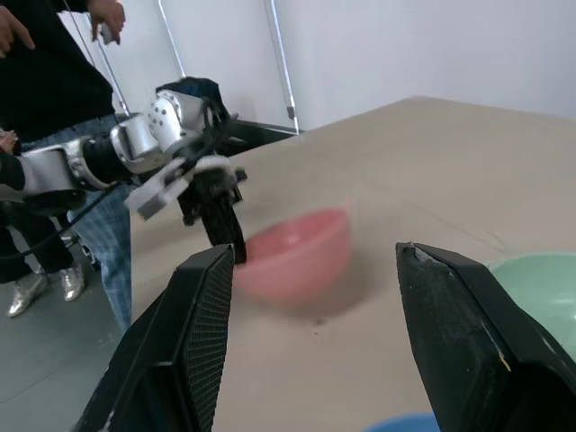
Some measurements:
1. How far back from the lens is pixel [170, 288], in millimetres? A rough figure will do.
About 72 mm
2. Is pixel [278, 328] nearer than 600 mm to the camera or not?
Yes
3. What's the distance from my viewpoint to pixel [49, 199], in millimetres? A rough figure will do.
About 410 mm
4. camera to pixel [215, 223] distance pls
In millimetres, please. A rough figure will do.
About 339 mm
5. Depth to pixel [211, 211], please. In millimetres, please. A rough figure will do.
About 336 mm
